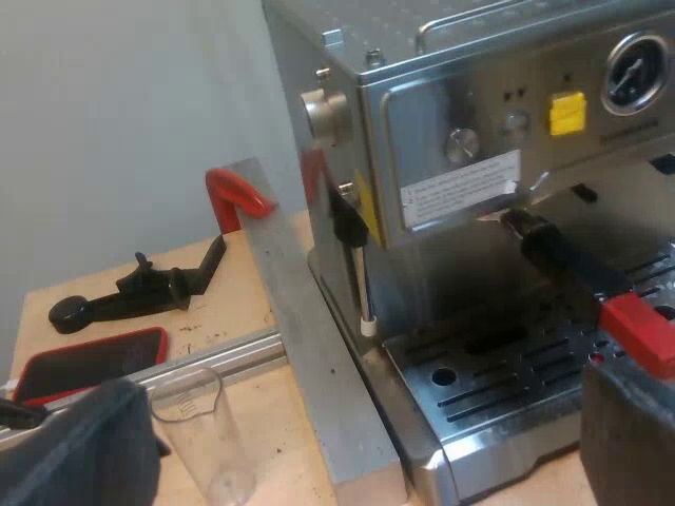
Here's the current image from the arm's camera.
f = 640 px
Operator: How far away from the viewer does the drip tray at (x=506, y=364) sit? A rough figure will do. Tell me briefly.
Robot: Approximately 50 cm.
Operator: How much extra distance from the camera does the point at (x=272, y=422) have compared with the espresso machine at (x=454, y=211)? A rough figure will do. Tell me briefly.
Robot: The point at (x=272, y=422) sits 22 cm further back.
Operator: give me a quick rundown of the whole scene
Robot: A stainless steel espresso machine sits on a light wood surface, with a black portafilter handle tipped in red sticking out of it. To its left are a metal bar with a red clamp-like piece, a clear cup, a black tool with a round knob and a dark red-edged flat item. Dark gripper fingers show at the bottom corners, and the wall behind is plain grey.
Operator: how far away is pixel (x=121, y=39) from the camera in this shot
A rough figure will do. Tell me briefly.
Robot: Close to 87 cm.
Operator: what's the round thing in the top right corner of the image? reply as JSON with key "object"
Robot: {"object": "pressure gauge"}
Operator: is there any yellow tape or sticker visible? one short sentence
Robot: Yes, there is a yellow patch on the front panel of the machine.
Operator: How far from the camera would you say pixel (x=374, y=261) is? A rough figure will do. Tell me briefly.
Robot: Around 50 cm.
